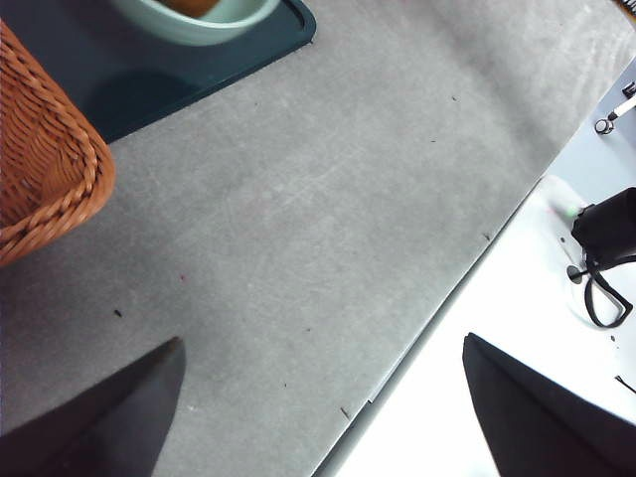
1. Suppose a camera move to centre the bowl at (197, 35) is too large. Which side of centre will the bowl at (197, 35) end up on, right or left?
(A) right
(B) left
(A)
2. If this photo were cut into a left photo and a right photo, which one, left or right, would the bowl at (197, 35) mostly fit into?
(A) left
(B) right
(A)
